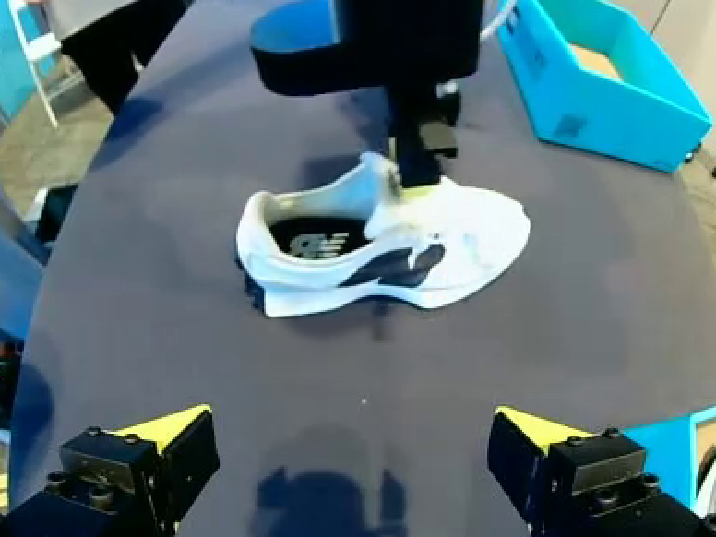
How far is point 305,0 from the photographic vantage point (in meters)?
0.182

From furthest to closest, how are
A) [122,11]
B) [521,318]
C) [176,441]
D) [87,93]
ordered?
[87,93] > [122,11] > [521,318] > [176,441]

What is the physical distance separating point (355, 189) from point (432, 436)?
0.770 feet

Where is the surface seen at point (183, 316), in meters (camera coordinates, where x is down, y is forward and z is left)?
(0.048, 0.363, 0.176)

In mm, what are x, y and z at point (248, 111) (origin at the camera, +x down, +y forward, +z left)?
(-218, 495, 152)

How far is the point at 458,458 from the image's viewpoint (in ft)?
1.047

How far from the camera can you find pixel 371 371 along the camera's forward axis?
1.157 ft

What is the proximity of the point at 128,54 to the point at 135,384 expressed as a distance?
100.8 centimetres

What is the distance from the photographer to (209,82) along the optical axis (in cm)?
52.5

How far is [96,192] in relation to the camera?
0.425 metres

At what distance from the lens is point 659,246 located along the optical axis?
443 mm

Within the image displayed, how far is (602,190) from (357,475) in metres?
0.491

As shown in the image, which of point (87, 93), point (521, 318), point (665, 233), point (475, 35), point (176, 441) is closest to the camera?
point (176, 441)

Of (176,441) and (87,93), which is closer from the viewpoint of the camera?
(176,441)

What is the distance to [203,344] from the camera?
353 mm

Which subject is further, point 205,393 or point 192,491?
point 205,393

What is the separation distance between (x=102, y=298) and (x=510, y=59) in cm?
72.6

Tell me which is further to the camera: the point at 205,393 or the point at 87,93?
the point at 87,93

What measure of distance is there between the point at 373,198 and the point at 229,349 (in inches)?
7.70

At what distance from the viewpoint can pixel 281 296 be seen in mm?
352

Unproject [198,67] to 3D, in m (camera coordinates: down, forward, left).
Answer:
(-0.334, 0.544, 0.263)

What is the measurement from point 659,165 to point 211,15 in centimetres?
89.0

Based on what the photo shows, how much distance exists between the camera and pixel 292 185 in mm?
441
